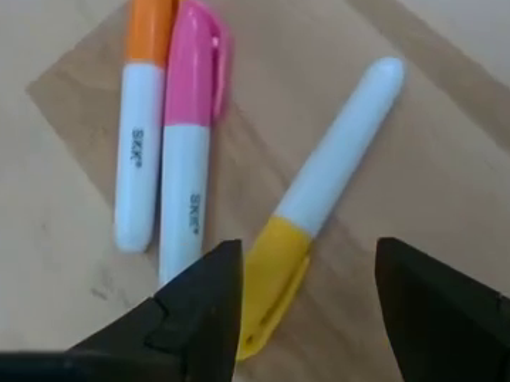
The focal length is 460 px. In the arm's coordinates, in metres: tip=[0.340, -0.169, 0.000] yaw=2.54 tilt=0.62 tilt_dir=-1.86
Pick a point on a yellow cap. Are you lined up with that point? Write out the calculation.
Yellow cap: pixel (272, 288)
Where the gripper would land, going straight down: (318, 264)
Error right in the picture ≈ -0.011 m
Error up in the picture ≈ -0.007 m
Picture right, in the arm's axes = (cos(yaw), sin(yaw)) = (cos(2.54), sin(2.54)) = (-0.824, 0.566)
Picture up, in the arm's axes = (-sin(yaw), cos(yaw)) = (-0.566, -0.824)
Move = error right · picture right + error up · picture up = -0.011 · (-0.824, 0.566) + (-0.007) · (-0.566, -0.824) = (0.013, 0.000) m
New position = tip + move = (0.340, -0.169) + (0.013, 0.000) = (0.353, -0.169) m
Length of the move = √(0.013² + 0.000²) = 0.013 m
Lined up (within 0.02 m)? 0.013 < 0.02, so yes
